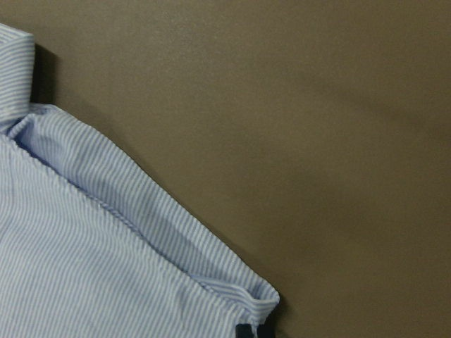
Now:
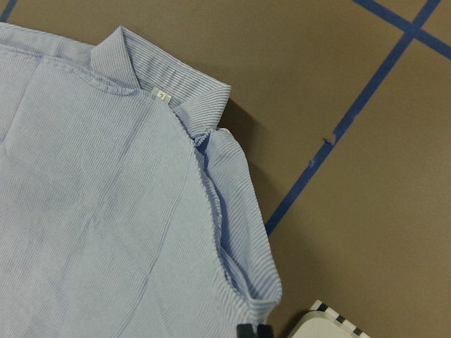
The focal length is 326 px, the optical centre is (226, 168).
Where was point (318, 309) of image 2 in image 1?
out of view
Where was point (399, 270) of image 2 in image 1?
out of view
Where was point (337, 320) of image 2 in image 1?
out of view
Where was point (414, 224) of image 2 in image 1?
out of view
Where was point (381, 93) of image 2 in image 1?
out of view
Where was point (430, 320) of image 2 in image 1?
out of view
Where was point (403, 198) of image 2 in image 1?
out of view
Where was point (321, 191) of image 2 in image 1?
out of view
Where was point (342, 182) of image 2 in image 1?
out of view
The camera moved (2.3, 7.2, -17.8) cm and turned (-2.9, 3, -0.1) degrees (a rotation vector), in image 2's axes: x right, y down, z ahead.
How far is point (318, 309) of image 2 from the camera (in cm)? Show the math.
Match in image 1: out of view, so can't triangulate
Depth ≈ 32.1 cm
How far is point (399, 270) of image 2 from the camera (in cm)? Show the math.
Match in image 1: out of view, so can't triangulate
Depth ≈ 30.8 cm
